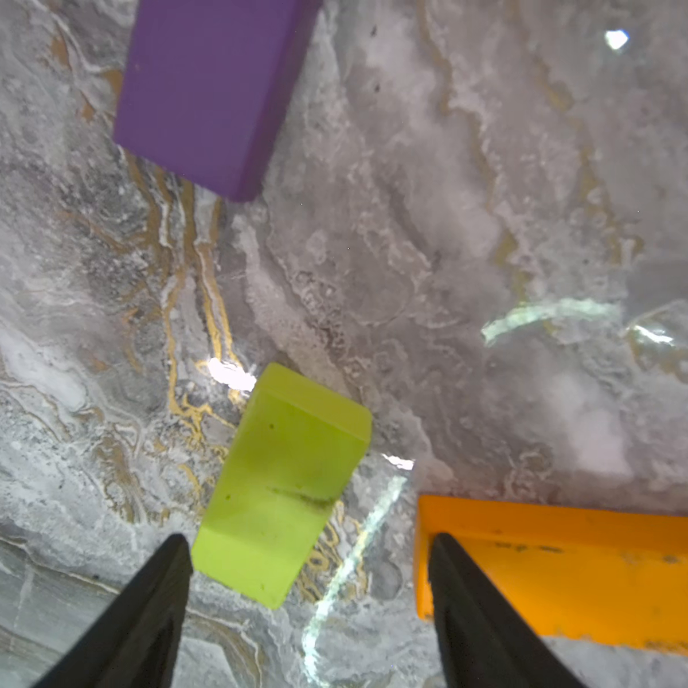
Question: How far above or below the gripper's pointing line does the lime block located at (285, 483) sit in the in-hand camera? Give it in centimetres. Tell me briefly.
Answer: 1.4 centimeters up relative to the gripper axis.

Question: How far above or below the gripper's pointing line does the purple block located at (206, 89) sit in the in-hand camera? Give it in centimetres. Tell me briefly.
Answer: 9.4 centimeters up relative to the gripper axis.

Question: Check the distance from my fingertips to the orange block located at (617, 584). Give it in centimetres. Tell me briefly.
Answer: The gap is 7.3 centimeters.

